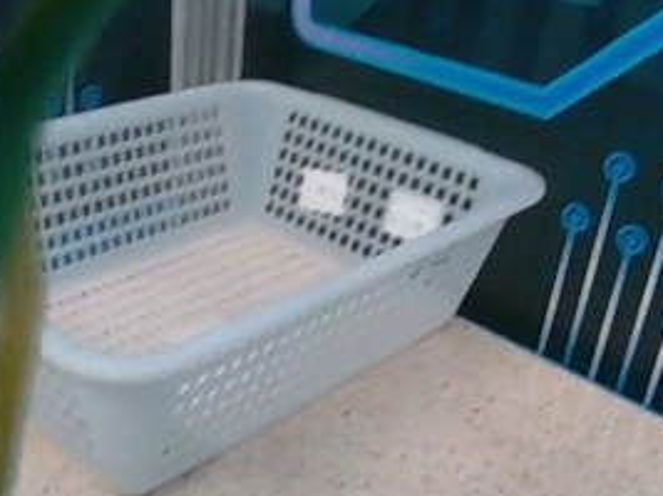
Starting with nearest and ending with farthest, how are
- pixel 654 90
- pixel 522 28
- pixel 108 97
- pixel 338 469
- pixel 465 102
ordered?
pixel 338 469, pixel 654 90, pixel 522 28, pixel 465 102, pixel 108 97

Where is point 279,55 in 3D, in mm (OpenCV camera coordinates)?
(-41, -147, 745)

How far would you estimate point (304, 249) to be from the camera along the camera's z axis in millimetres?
706

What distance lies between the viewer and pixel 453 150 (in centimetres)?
63.9

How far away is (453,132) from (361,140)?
0.217 ft

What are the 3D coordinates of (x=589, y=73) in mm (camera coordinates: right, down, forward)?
(147, -101, 579)

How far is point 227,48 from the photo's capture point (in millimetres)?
763

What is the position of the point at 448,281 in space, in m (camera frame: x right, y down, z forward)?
(0.067, 0.020, 0.582)

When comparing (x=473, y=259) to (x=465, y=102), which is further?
(x=465, y=102)

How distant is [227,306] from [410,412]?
0.146 m

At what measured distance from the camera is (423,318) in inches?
23.28

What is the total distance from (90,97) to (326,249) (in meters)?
0.211

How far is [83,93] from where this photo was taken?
712 mm

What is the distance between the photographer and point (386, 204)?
2.208 feet

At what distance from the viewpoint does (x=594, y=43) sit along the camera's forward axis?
0.573 metres

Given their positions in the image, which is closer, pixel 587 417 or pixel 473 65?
pixel 587 417

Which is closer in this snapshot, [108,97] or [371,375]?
[371,375]

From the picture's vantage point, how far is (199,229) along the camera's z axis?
0.711 meters

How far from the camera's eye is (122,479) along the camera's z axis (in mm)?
442

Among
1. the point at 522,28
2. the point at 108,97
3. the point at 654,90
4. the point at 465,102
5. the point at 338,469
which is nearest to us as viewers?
the point at 338,469

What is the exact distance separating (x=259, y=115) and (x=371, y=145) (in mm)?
96

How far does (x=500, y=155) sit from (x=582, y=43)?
8.9 cm

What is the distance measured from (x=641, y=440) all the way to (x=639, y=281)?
95mm
